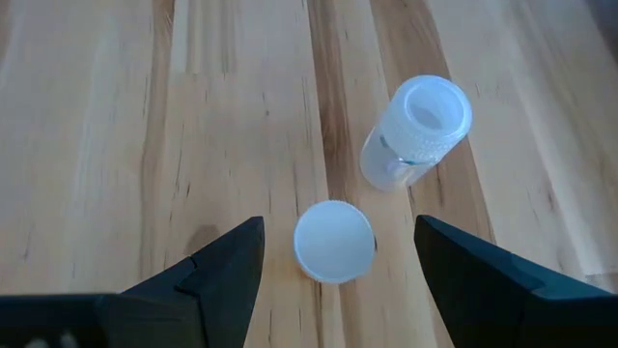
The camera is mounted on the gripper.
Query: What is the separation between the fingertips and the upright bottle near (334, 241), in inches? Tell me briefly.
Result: Straight-line range from the fingertips to the upright bottle near (334, 241): 0.4in.
